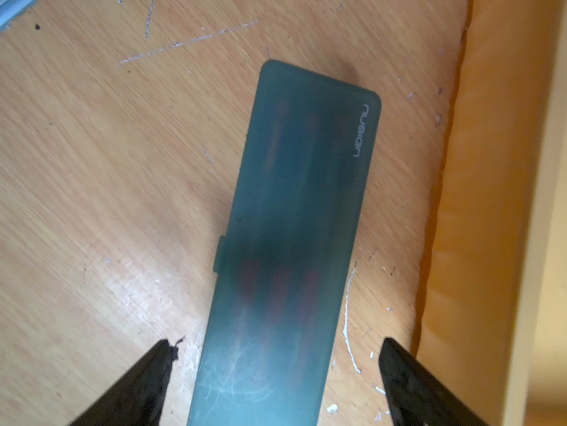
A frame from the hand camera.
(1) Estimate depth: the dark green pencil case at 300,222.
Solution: ~0.129 m
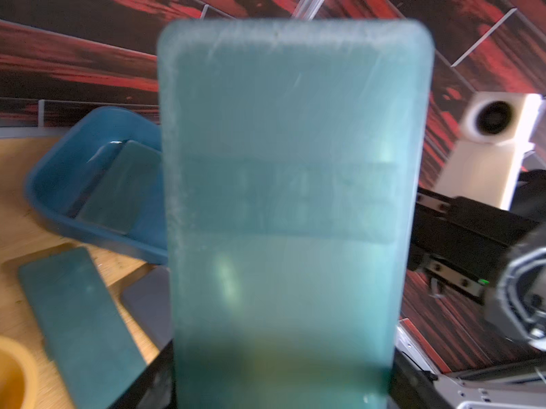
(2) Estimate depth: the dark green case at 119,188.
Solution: ~0.383 m
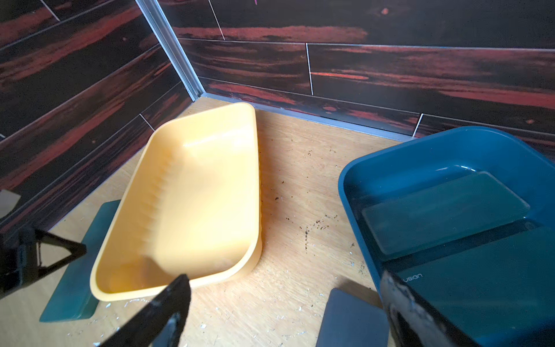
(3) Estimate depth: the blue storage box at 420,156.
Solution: ~0.295 m
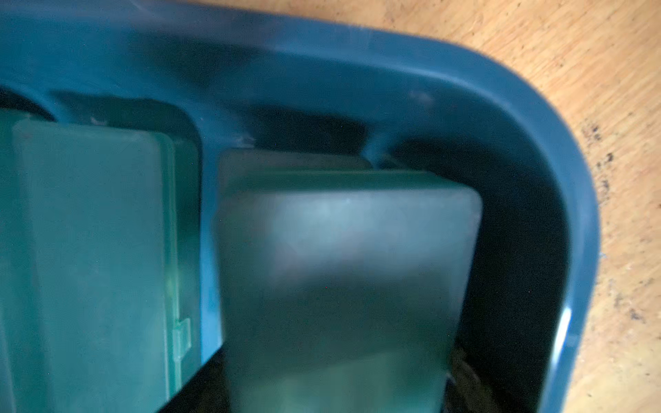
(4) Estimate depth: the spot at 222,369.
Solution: ~0.076 m
